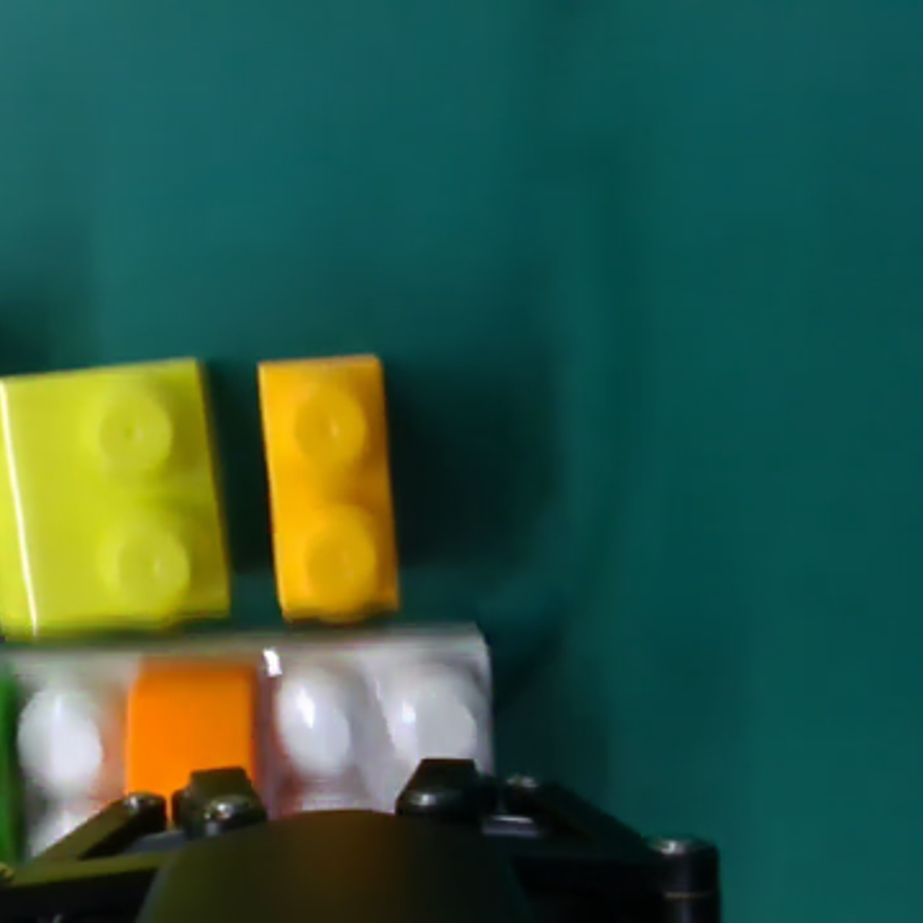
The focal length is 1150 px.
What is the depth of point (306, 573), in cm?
28.4
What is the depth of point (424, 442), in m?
0.338
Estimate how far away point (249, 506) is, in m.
0.338
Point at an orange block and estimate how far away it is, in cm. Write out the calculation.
Position in the image: (193, 701)
Edge pixels: (126, 729), (252, 729)
Size in the image = 252 - 126 = 126 px
Physical size ≈ 3.2 cm
Depth = focal length × physical size / size in the image = 1150 × 3.2 / 126 = 29.2 cm
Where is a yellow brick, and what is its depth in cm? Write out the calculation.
Position in the image: (319, 393)
Edge pixels: (319, 361), (340, 619)
Size in the image = √((340 - 319)² + (619 - 361)²) = 259 px
Physical size ≈ 6.4 cm
Depth = focal length × physical size / size in the image = 1150 × 6.4 / 259 = 28.4 cm
